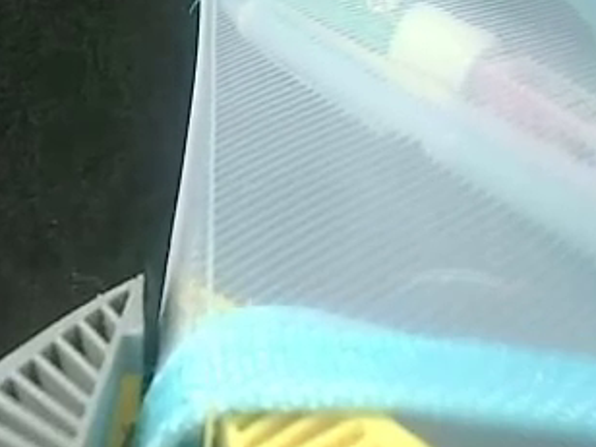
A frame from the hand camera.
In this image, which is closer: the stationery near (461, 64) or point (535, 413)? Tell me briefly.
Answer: Point (535, 413) is nearer.
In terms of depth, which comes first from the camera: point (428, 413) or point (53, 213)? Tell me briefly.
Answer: The nearer one is point (428, 413).
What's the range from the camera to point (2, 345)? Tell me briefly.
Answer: Its depth is about 0.254m.
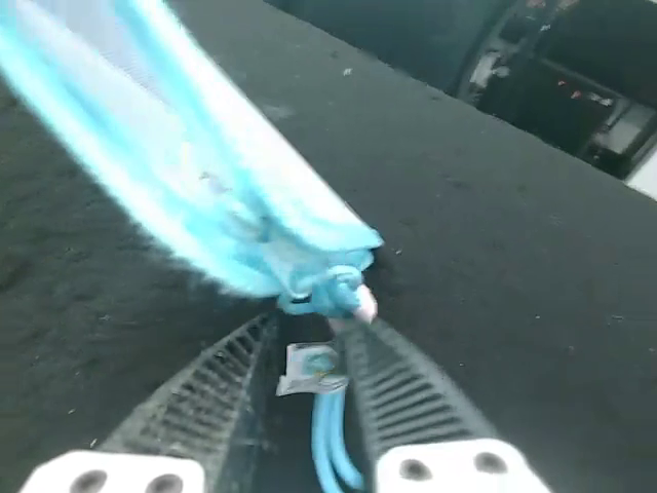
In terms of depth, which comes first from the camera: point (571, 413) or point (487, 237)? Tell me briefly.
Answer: The nearer one is point (571, 413).
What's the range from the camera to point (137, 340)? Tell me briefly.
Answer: Its depth is about 0.212m.
